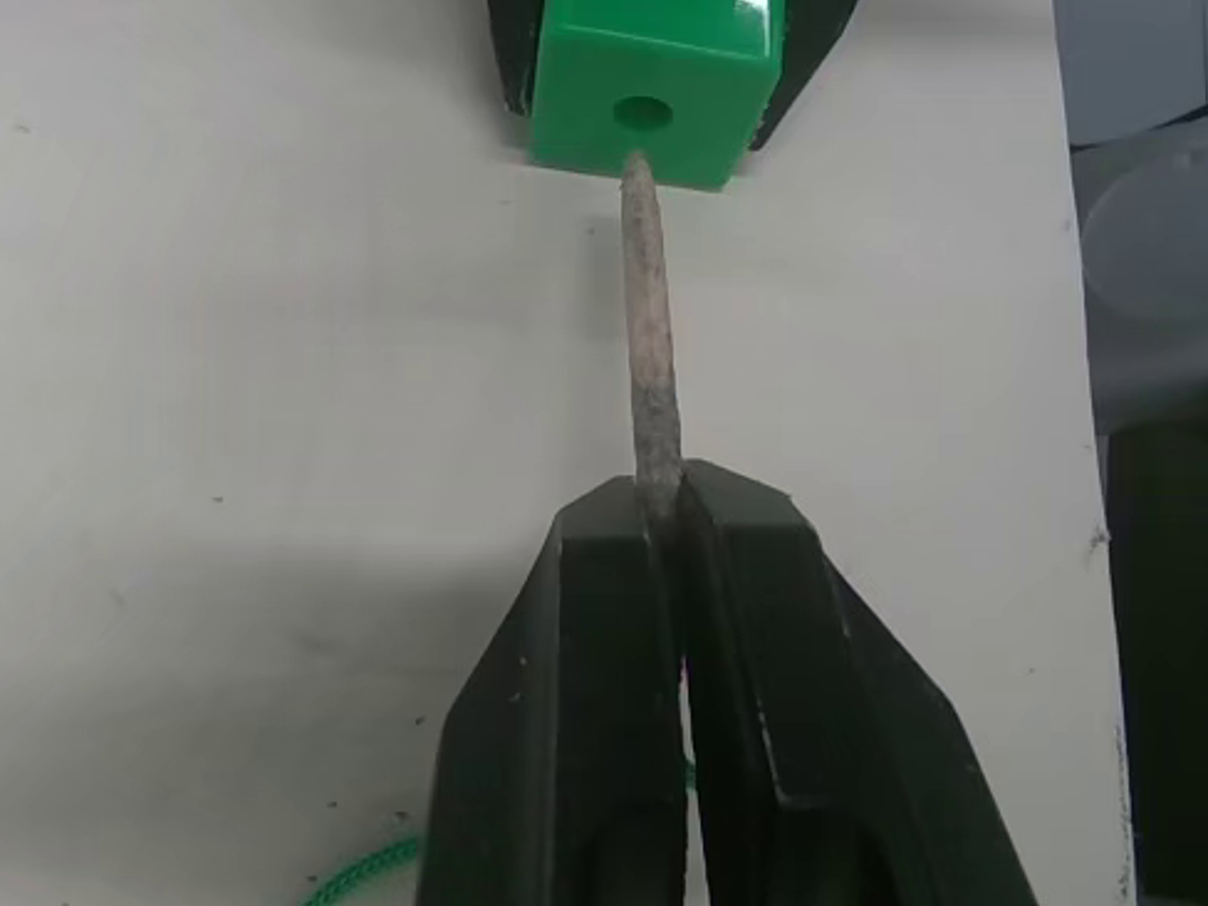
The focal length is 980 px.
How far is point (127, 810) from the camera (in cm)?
10.4
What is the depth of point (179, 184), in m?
0.127
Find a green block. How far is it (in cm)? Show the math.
Location: (659, 58)
Opposite edges: (545, 1), (780, 37)
Span in the image = √((780 - 545)² + (37 - 1)²) = 238 px
True span ≈ 2.8 cm
Depth = focal length × true span / span in the image = 980 × 2.8 / 238 = 11.5 cm
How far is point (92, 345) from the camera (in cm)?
11.9
